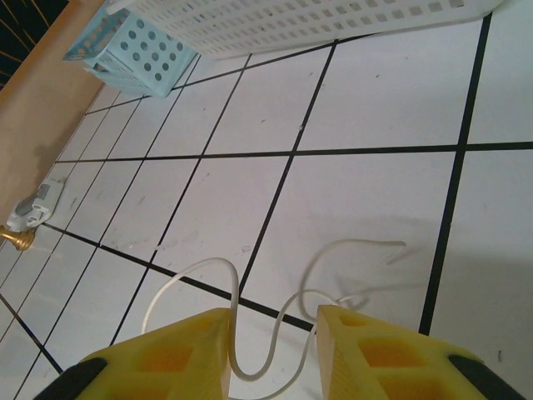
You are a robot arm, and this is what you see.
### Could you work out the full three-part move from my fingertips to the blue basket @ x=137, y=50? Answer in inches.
Left: 5.6 inches; up: 2.5 inches; forward: 12.7 inches

